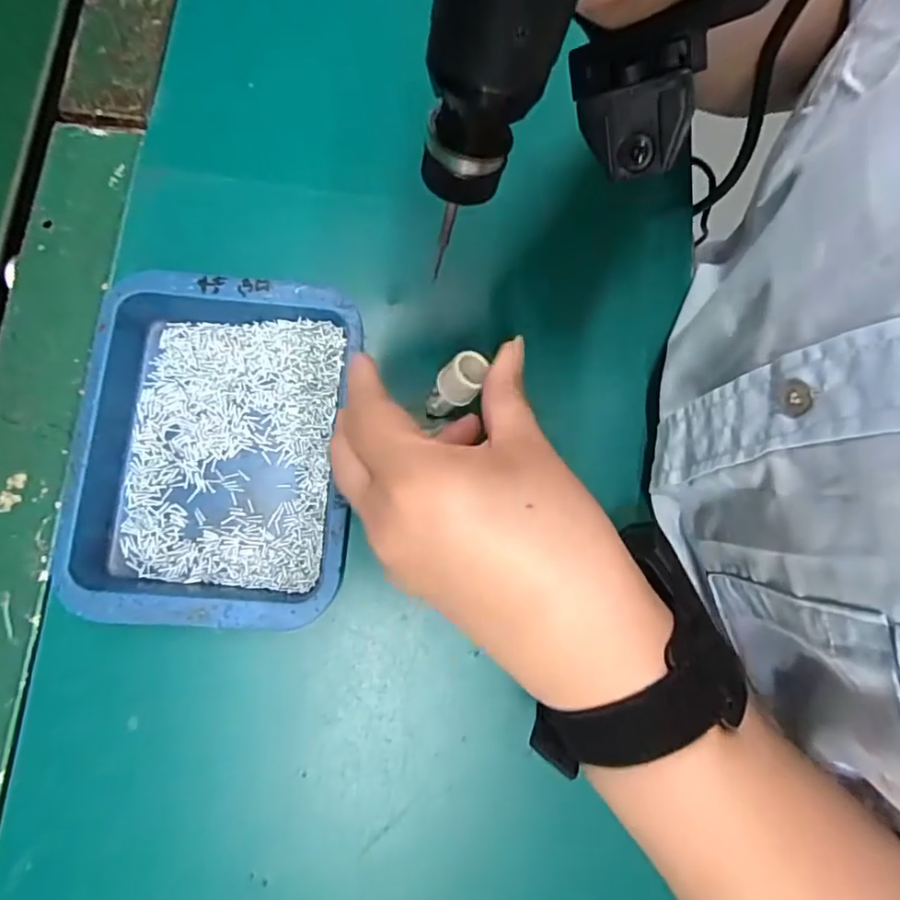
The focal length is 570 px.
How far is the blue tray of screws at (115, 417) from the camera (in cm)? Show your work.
Edges: (210, 275), (212, 628)
Physical span ≈ 16.4 cm
Apparent span = √((212 − 210)² + (628 − 275)²) = 353 px
Depth = focal length × physical span / apparent span = 570 × 16.4 / 353 = 26.5 cm
